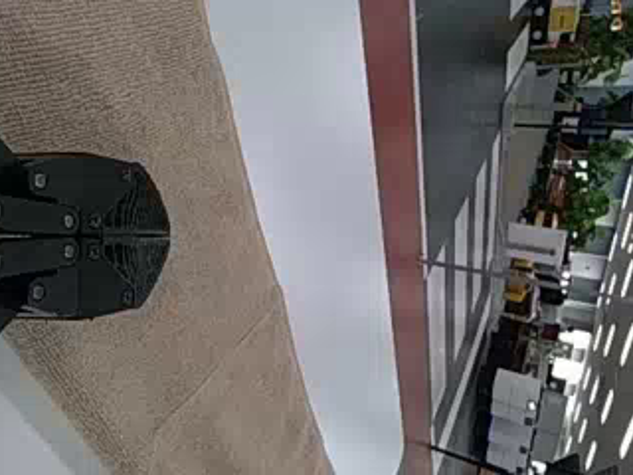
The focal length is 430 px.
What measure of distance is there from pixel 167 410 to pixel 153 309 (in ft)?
0.21

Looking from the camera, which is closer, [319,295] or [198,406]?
[198,406]

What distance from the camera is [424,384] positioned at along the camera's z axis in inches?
176.56

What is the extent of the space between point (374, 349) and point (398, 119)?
2.36m

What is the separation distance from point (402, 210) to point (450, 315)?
2.48m

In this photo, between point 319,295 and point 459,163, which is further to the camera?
point 459,163

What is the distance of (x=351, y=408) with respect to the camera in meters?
0.55

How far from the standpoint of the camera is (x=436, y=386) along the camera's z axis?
4.98 meters

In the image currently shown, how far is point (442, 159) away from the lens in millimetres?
3756

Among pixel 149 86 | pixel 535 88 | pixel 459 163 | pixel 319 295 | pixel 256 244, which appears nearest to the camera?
pixel 149 86

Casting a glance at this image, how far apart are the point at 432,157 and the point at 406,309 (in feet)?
4.15

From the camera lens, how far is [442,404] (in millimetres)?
5438

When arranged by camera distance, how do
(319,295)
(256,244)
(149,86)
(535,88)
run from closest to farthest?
(149,86), (256,244), (319,295), (535,88)

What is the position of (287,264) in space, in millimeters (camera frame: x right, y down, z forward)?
(-25, 23, 370)

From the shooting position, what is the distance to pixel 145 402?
24.4cm

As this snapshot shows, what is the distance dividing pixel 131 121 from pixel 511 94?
700.2 cm

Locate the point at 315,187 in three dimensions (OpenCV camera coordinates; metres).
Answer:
(-0.001, -0.046, 0.390)

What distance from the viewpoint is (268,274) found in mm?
332

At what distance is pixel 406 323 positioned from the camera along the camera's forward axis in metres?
3.57

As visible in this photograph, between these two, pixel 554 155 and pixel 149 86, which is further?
pixel 554 155

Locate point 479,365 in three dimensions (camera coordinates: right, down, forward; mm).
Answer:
(2967, 2324, 7802)

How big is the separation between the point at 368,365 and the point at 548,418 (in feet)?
36.12

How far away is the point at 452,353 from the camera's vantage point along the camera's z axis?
17.939ft
